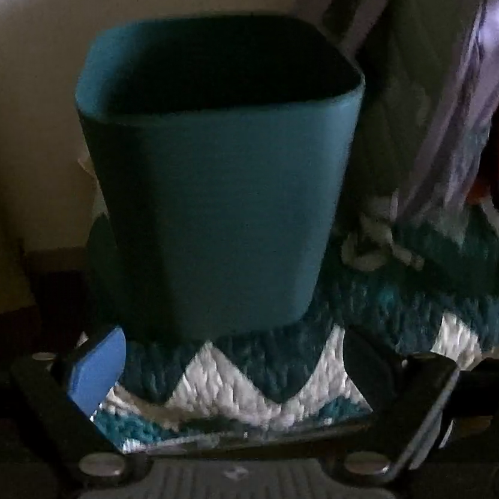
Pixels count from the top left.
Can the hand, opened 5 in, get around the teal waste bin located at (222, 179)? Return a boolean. false
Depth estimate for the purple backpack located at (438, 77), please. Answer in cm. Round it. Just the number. 43
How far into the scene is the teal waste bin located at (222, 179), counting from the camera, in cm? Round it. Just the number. 31
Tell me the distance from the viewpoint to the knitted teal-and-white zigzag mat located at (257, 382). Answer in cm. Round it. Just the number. 46
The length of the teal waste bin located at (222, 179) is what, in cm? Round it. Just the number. 34
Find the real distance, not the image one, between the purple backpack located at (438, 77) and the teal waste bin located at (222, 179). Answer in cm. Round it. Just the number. 28
